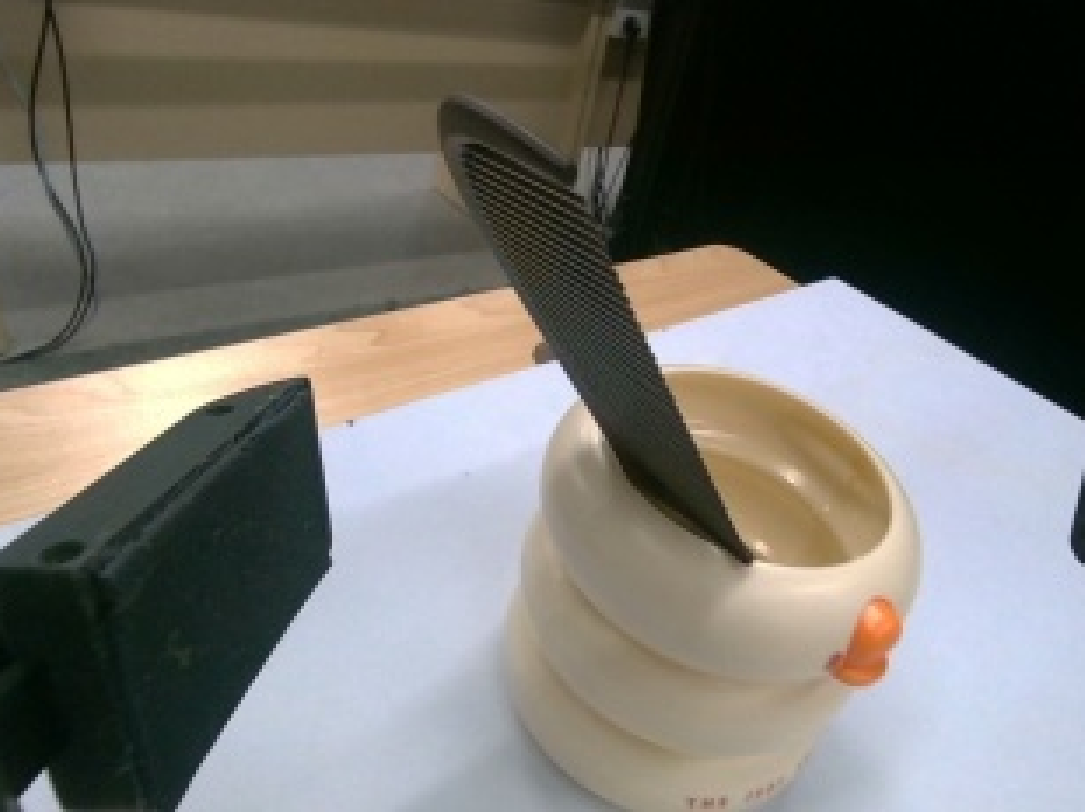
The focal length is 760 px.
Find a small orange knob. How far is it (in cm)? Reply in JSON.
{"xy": [869, 642], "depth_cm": 17.1}
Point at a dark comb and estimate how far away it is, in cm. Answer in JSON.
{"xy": [586, 323], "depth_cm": 13.1}
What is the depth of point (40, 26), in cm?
108.9
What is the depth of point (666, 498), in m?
0.174
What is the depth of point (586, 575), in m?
0.181
